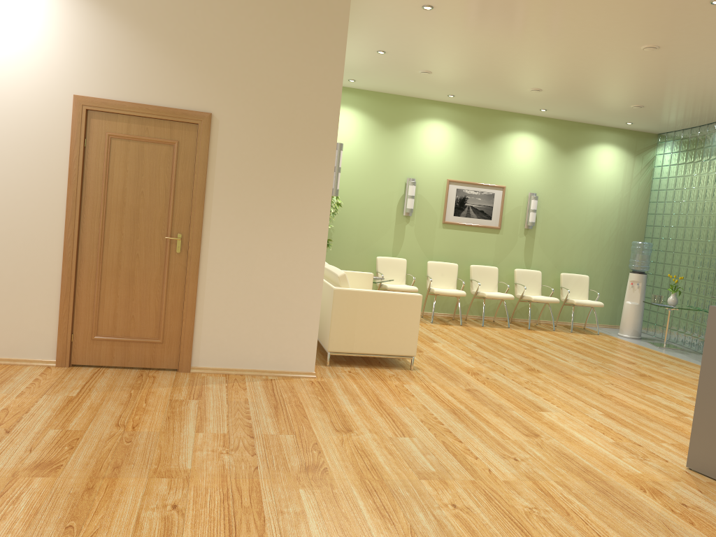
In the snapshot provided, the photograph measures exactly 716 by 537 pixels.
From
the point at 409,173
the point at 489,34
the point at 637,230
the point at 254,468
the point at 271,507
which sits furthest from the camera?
the point at 637,230

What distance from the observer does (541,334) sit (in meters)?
9.11

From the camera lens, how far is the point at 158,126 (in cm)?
490

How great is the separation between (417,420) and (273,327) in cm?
150

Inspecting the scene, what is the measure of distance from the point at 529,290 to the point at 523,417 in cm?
542

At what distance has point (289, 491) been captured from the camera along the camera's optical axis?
3123mm

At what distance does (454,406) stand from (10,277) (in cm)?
359

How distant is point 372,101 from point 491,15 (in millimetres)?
3906

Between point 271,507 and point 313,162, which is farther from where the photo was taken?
point 313,162

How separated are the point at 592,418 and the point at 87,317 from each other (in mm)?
4122

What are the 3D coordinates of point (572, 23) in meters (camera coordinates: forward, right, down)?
(5.60, 1.94, -2.21)

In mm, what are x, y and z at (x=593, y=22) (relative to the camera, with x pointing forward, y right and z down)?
(5512, 2091, -2191)

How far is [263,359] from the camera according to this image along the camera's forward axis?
5252 millimetres

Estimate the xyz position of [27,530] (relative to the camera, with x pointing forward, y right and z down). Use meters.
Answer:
(2.52, -1.34, 1.06)

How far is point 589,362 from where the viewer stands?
7339 mm

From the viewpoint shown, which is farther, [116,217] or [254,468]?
[116,217]

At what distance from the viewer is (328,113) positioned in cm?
517

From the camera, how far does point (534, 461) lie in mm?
3883

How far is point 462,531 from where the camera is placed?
114 inches

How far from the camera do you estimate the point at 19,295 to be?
4.80 metres

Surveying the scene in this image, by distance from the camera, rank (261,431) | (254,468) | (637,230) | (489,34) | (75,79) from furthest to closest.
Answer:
(637,230), (489,34), (75,79), (261,431), (254,468)

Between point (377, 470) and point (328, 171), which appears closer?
point (377, 470)

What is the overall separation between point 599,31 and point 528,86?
7.71ft
